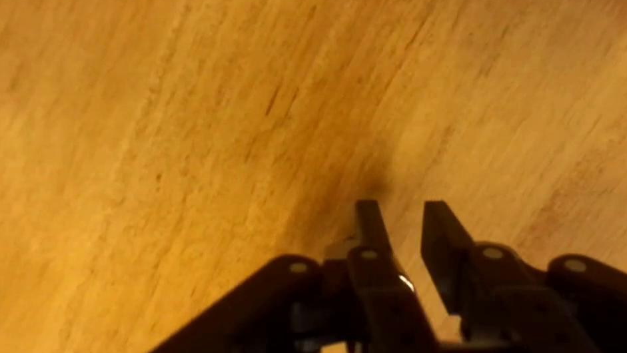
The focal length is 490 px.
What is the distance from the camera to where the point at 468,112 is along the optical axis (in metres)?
0.172

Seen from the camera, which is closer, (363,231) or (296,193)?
(363,231)

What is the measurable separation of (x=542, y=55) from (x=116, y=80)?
0.465 ft

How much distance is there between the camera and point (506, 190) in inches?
7.29

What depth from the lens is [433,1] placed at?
157mm

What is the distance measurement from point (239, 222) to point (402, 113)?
6.9 cm

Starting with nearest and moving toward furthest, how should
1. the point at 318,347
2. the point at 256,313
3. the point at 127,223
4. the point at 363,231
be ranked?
1. the point at 256,313
2. the point at 318,347
3. the point at 363,231
4. the point at 127,223

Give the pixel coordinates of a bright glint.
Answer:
(406, 282)

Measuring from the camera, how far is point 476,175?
18.1 cm

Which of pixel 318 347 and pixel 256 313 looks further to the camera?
pixel 318 347

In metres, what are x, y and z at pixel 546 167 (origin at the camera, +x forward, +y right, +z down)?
(0.184, 0.088, -0.003)

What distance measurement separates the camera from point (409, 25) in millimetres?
159

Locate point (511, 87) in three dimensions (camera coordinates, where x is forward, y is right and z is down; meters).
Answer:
(0.171, 0.069, -0.031)

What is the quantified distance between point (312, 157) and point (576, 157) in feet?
0.330

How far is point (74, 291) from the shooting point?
177 mm

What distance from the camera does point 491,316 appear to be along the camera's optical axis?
107 mm

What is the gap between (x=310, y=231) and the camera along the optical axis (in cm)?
18.1

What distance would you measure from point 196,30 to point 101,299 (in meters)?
0.103
